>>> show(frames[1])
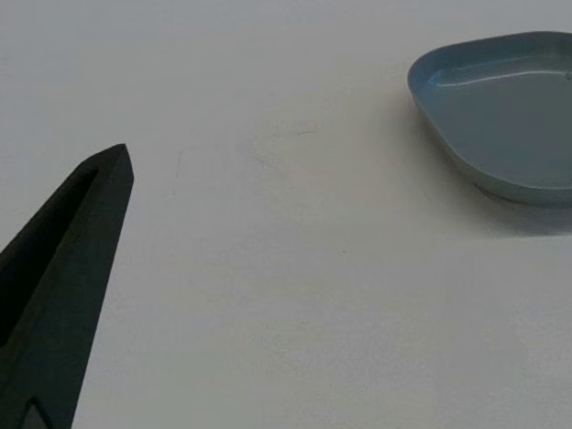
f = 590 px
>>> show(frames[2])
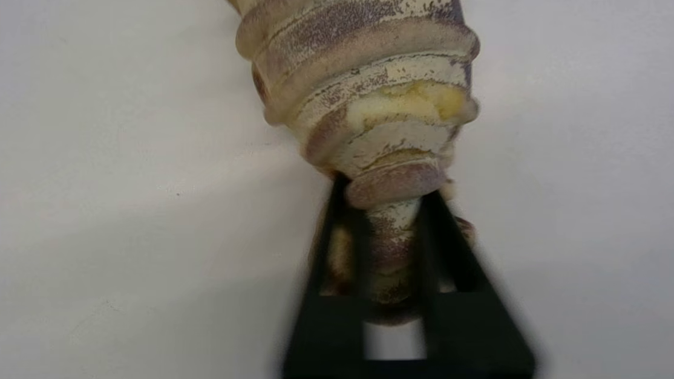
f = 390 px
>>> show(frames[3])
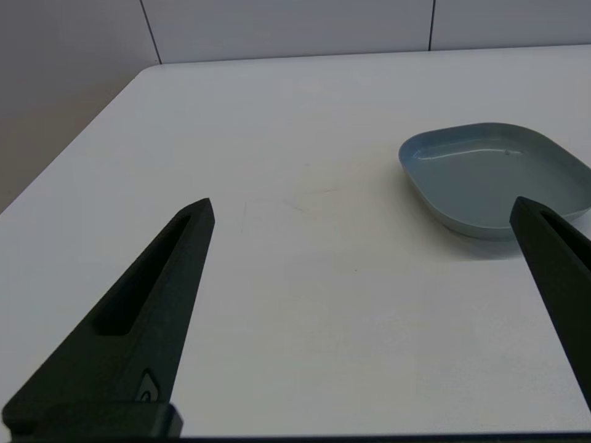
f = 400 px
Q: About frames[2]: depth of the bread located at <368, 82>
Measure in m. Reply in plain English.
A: Maybe 0.092 metres.
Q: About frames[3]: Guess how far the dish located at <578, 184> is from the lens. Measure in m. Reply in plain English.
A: Maybe 0.278 metres.
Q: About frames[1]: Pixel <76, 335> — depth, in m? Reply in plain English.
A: 0.089 metres from the camera.
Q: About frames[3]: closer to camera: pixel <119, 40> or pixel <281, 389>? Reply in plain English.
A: It's pixel <281, 389>.
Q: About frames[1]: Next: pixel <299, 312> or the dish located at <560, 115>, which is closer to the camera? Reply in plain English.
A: I'd say pixel <299, 312>.
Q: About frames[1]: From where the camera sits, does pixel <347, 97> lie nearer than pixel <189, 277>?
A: Nope.
